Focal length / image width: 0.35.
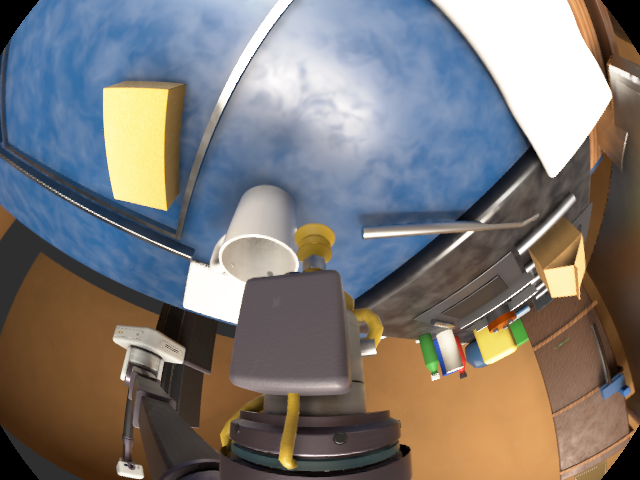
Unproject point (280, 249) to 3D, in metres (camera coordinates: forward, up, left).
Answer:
(0.249, -0.011, 0.045)

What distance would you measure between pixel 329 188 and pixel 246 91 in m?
0.135

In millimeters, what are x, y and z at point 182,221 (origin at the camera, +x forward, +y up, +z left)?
(246, 24, 176)

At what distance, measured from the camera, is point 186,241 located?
0.283 meters

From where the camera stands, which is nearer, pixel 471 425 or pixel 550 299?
pixel 550 299

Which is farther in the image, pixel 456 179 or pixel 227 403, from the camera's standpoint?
pixel 227 403

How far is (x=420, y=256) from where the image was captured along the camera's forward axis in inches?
12.83

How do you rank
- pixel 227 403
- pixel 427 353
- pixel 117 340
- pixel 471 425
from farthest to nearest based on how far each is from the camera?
pixel 227 403, pixel 471 425, pixel 117 340, pixel 427 353

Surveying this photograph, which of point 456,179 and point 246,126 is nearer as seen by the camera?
point 246,126

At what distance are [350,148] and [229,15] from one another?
6.95 inches

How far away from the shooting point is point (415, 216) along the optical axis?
280 mm

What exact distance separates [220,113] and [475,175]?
303 mm

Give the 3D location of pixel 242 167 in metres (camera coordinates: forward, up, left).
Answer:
(0.216, 0.076, 0.081)

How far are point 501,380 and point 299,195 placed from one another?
1.528 meters

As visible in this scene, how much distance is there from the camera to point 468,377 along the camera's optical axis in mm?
1015

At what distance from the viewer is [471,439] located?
74.4cm

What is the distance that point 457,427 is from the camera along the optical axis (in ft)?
2.862

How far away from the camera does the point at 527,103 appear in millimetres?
140

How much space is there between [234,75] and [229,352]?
3.345 metres

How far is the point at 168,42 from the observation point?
0.109 meters

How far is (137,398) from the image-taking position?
0.225m

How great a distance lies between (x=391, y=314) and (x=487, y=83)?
423 millimetres

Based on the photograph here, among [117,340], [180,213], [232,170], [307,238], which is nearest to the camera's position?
[307,238]
